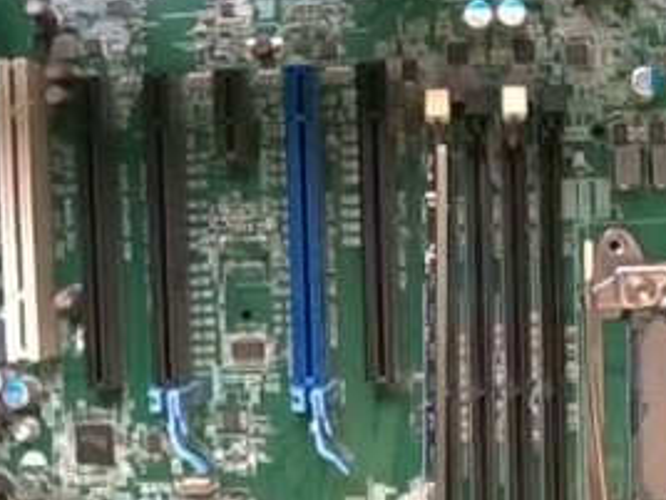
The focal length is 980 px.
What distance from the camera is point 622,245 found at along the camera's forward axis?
0.28 metres

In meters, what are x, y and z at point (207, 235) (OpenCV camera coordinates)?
(-0.037, -0.004, 0.290)

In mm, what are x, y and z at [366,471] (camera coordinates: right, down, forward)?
(10, 65, 285)

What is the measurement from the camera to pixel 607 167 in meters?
0.28

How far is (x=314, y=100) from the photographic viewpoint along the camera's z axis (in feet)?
0.91

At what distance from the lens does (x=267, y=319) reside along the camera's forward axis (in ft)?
0.95

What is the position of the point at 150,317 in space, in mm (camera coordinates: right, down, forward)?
(-53, 20, 285)

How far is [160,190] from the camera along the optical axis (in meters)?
0.28

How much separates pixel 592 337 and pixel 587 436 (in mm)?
29

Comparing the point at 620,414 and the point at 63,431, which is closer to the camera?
the point at 620,414

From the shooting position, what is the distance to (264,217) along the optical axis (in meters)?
0.29

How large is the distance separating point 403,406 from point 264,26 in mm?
118

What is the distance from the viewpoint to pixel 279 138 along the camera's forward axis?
288 mm

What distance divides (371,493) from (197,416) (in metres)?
0.06

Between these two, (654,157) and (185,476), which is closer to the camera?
(654,157)

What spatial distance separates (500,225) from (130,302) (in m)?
0.11

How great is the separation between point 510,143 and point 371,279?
0.180 feet

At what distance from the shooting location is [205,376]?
29.0 cm

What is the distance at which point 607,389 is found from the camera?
275 mm

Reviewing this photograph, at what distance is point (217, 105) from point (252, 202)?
3.0 centimetres
